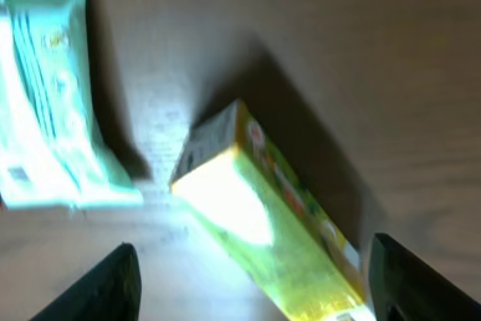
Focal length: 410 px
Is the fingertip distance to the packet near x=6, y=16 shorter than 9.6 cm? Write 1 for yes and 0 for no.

0

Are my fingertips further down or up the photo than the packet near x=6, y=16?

down

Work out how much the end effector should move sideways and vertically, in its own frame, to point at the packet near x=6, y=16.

10.6 cm left / 4.1 cm up

